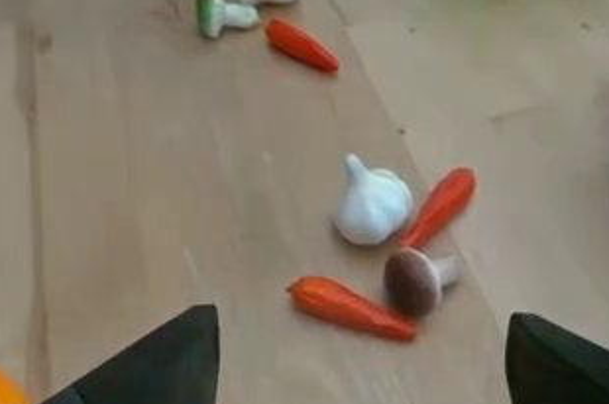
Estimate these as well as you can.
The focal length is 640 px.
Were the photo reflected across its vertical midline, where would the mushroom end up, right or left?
Left
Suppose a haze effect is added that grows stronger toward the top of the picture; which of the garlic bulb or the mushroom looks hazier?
The garlic bulb
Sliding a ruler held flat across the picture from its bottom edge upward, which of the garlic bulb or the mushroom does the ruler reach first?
The mushroom
